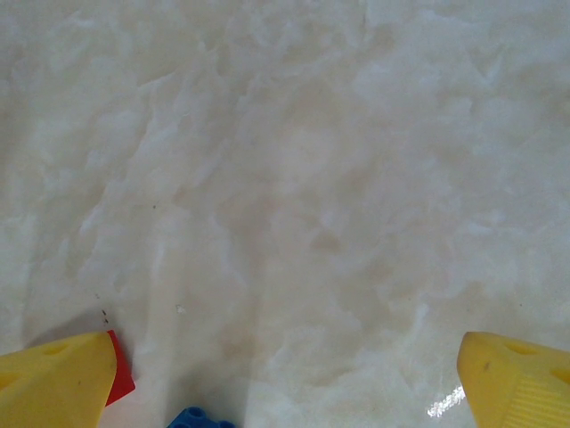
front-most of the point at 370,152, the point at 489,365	The point at 489,365
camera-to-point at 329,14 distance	18.8 cm
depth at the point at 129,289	18.3 cm
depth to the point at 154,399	17.5 cm
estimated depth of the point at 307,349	17.0 cm
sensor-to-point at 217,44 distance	19.4 cm
